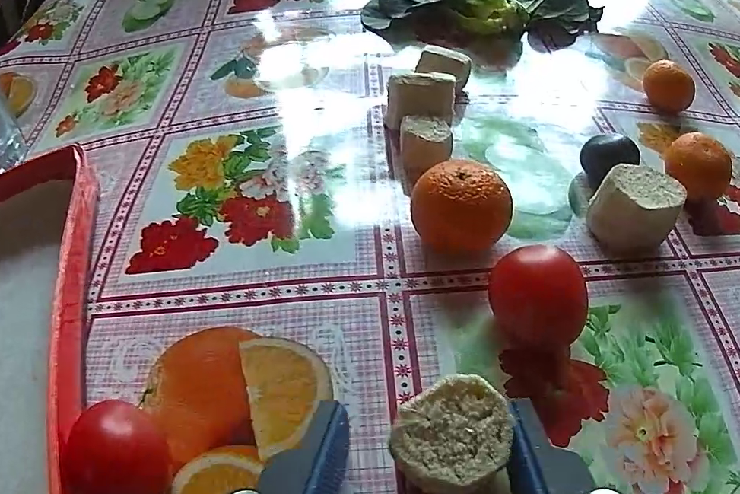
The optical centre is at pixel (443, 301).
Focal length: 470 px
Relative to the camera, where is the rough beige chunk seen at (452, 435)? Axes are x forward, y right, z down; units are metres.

0.100, 0.006, 0.032

